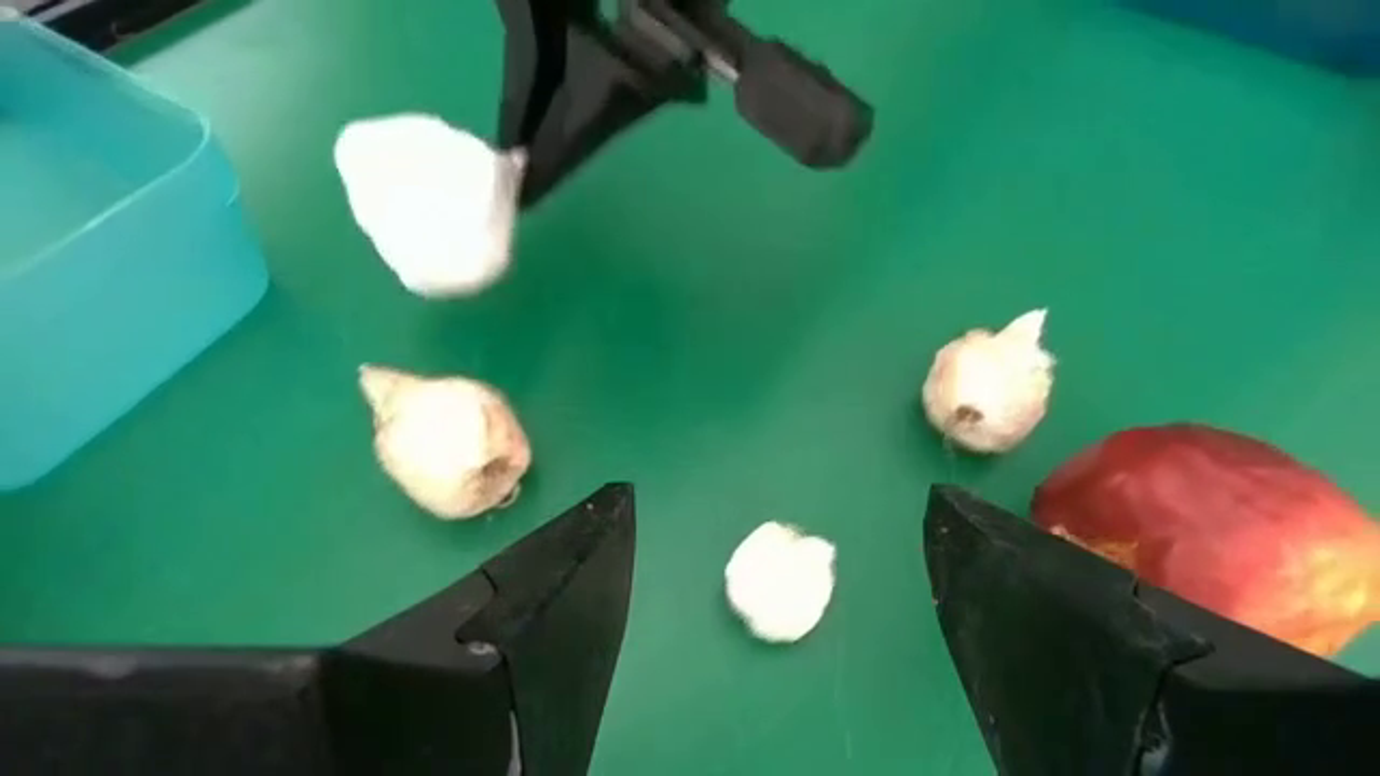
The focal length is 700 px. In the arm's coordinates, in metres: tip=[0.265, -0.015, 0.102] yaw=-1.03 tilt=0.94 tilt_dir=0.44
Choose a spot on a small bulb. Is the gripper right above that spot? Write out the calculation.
Small bulb: at (779, 583)
Going straight down, the gripper lands at: (681, 675)
Gap right in the image: about 0.025 m
Gap up in the image: about 0.021 m
Image right, in the arm's axes = (cos(yaw), sin(yaw)) = (cos(-1.03), sin(-1.03)) = (0.515, -0.857)
Image up, in the arm's axes = (-sin(yaw), cos(yaw)) = (0.857, 0.515)
Move = gap right * image right + gap up * image up = 0.025 * (0.515, -0.857) + 0.021 * (0.857, 0.515) = (0.031, -0.011) m
New position = tip + move = (0.265, -0.015) + (0.031, -0.011) = (0.296, -0.026) m
Length of the move = sqrt(0.031^2 + (-0.011)^2) = 0.033 m
Lined up (within 0.02 m)? 0.033 >= 0.02, so no
